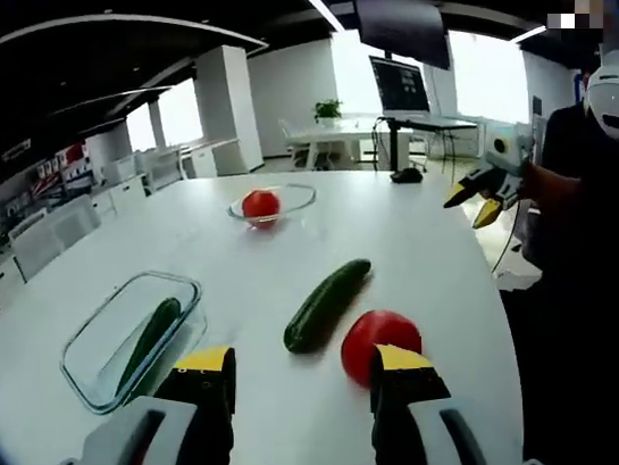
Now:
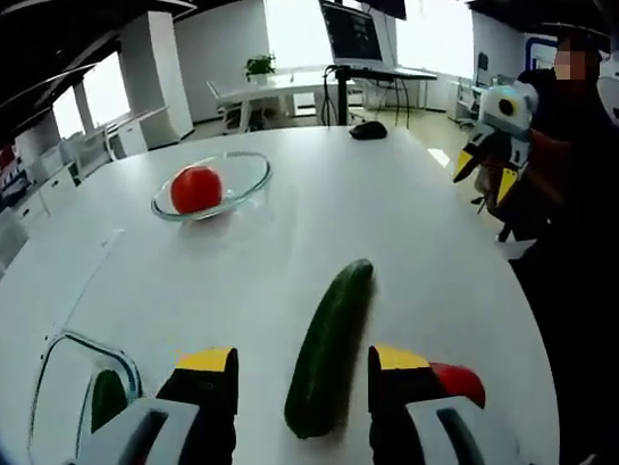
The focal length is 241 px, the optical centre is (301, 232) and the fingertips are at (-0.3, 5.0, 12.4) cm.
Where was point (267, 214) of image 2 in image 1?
[310, 229]
